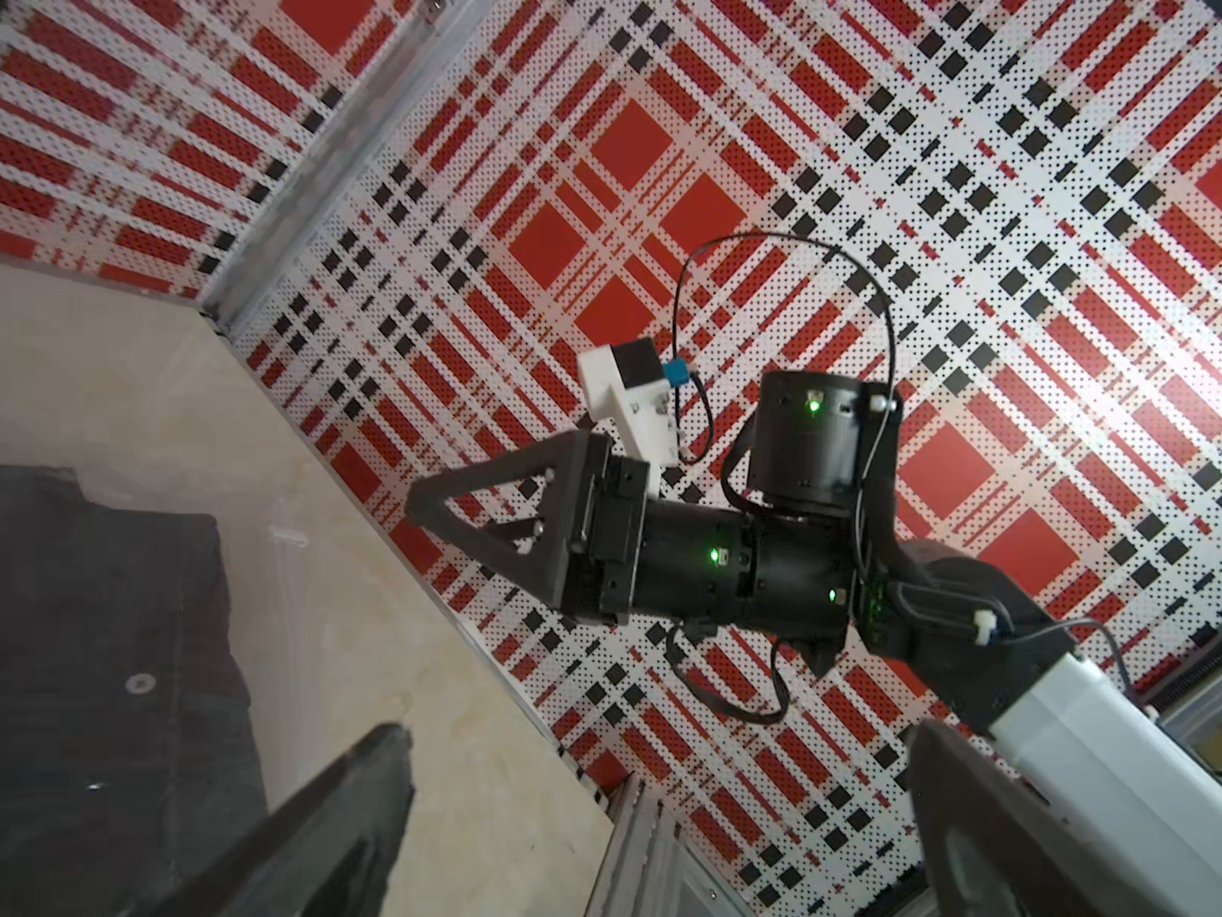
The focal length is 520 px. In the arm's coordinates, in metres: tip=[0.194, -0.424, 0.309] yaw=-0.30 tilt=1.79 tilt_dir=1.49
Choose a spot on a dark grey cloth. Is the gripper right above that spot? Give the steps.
Dark grey cloth: pixel (88, 785)
Spot straight below the gripper: below the picture
Offset right in the picture: about -0.112 m
Offset up in the picture: about 0.129 m
Picture right, in the arm's axes = (cos(yaw), sin(yaw)) = (cos(-0.30), sin(-0.30)) = (0.955, -0.296)
Picture up, in the arm's axes = (-sin(yaw), cos(yaw)) = (0.296, 0.955)
Move = offset right * picture right + offset up * picture up = -0.112 * (0.955, -0.296) + 0.129 * (0.296, 0.955) = (-0.069, 0.156) m
Target = tip + move = (0.194, -0.424) + (-0.069, 0.156) = (0.125, -0.268) m
Length of the move = sqrt((-0.069)^2 + 0.156^2) = 0.171 m
Lined up (within 0.02 m)? 0.171 >= 0.02, so no
